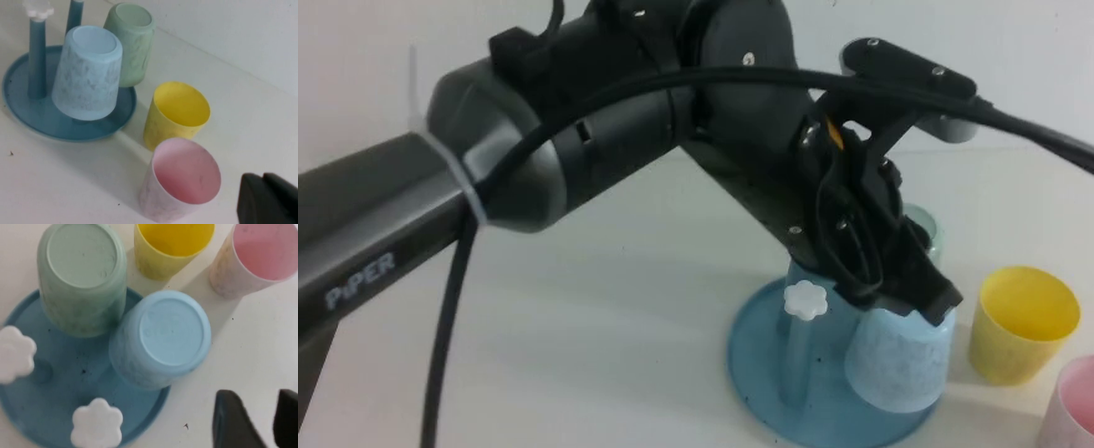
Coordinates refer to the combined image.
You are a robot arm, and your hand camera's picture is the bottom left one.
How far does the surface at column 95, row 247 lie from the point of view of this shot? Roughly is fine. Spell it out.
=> twenty centimetres
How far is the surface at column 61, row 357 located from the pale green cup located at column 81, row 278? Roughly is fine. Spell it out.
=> fourteen centimetres
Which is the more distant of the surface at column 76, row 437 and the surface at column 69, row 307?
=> the surface at column 69, row 307
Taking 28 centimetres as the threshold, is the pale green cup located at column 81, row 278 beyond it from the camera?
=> no
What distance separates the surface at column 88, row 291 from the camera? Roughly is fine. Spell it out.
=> nineteen centimetres
